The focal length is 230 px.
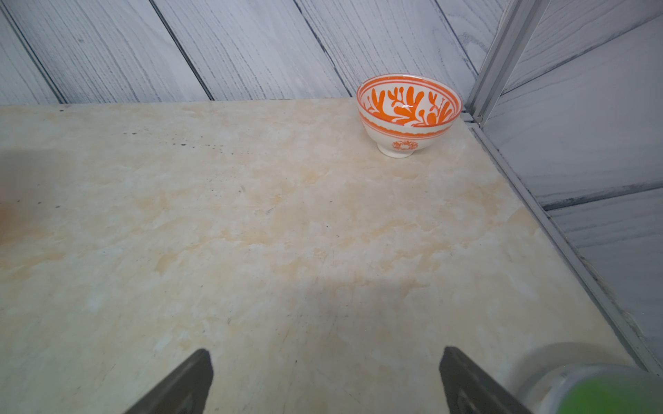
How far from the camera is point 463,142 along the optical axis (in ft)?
1.026

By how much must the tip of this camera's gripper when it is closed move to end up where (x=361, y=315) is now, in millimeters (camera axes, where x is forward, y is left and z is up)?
(82, -25, -20)

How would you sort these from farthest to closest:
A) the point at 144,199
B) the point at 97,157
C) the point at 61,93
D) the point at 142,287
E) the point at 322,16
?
the point at 61,93
the point at 322,16
the point at 97,157
the point at 144,199
the point at 142,287

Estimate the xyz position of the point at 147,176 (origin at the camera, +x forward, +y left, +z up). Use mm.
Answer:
(261, 203, 42)

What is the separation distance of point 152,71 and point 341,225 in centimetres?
37.9

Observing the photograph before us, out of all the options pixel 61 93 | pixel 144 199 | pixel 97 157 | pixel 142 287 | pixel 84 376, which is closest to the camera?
pixel 84 376

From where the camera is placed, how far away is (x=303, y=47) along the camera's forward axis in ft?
1.141

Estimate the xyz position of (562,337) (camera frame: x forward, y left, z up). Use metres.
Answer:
(0.171, -0.174, -0.084)

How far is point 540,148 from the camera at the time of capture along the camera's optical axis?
29.3 centimetres

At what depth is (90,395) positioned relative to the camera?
14.6cm

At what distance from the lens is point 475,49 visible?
366 mm

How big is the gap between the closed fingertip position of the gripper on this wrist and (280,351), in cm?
8.4

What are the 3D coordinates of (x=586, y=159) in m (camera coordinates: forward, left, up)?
(0.250, -0.279, 0.057)

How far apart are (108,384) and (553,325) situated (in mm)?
316

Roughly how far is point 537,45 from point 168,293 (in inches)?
19.20

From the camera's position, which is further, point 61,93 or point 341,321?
point 61,93

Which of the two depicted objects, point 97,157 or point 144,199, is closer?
point 144,199

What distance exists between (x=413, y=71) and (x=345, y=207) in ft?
0.912

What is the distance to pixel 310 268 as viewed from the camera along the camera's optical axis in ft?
0.653

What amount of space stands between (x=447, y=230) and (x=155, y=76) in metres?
0.460

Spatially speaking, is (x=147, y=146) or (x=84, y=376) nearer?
(x=84, y=376)

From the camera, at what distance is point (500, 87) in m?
0.338

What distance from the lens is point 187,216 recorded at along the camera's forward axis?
229 millimetres

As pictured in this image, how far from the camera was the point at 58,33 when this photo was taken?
32.6 centimetres

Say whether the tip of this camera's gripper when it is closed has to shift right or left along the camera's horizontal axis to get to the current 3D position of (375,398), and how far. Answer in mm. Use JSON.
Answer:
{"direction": "right", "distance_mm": 30}

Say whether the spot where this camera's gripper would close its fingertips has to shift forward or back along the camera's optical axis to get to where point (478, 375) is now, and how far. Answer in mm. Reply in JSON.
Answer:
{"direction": "back", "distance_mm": 20}

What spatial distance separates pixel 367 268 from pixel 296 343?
0.258 feet
